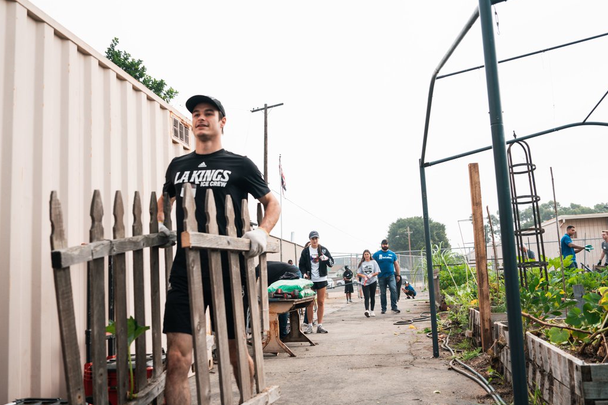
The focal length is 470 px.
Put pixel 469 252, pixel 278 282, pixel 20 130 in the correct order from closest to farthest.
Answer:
pixel 20 130
pixel 278 282
pixel 469 252

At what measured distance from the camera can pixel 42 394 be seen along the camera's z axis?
336cm

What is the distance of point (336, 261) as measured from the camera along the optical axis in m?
33.6

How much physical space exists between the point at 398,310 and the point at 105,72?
9.25 m

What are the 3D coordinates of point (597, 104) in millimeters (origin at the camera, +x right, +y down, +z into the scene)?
(3561, -1183, 5543)

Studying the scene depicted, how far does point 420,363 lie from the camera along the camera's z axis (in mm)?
5144

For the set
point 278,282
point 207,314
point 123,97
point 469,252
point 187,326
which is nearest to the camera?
point 187,326

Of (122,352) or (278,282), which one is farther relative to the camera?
(278,282)

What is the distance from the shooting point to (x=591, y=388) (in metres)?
2.36

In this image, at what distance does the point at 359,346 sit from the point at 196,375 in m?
4.45

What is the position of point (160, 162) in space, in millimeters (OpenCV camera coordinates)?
(-1583, -444, 5267)

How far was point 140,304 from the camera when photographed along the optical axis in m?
3.06

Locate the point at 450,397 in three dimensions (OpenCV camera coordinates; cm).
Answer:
(118, 157, 372)

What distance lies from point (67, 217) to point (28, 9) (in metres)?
1.56

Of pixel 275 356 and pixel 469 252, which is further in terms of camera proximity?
pixel 469 252

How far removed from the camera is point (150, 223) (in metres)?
3.14

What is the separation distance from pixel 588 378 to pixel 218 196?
91.5 inches

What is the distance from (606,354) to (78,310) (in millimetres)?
3688

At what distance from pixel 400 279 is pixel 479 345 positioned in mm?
8823

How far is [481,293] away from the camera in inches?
190

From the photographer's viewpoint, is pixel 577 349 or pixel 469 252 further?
pixel 469 252

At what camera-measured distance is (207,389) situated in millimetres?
2548

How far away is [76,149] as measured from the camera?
3919 millimetres
